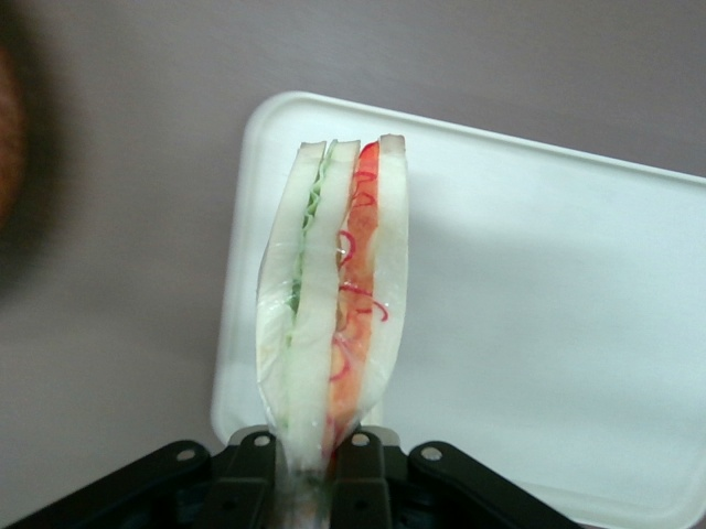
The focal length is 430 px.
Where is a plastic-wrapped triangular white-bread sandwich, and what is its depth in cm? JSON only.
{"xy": [332, 291], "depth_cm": 13.5}
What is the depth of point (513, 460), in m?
0.328
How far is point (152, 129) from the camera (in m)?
0.272
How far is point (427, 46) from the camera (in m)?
0.252
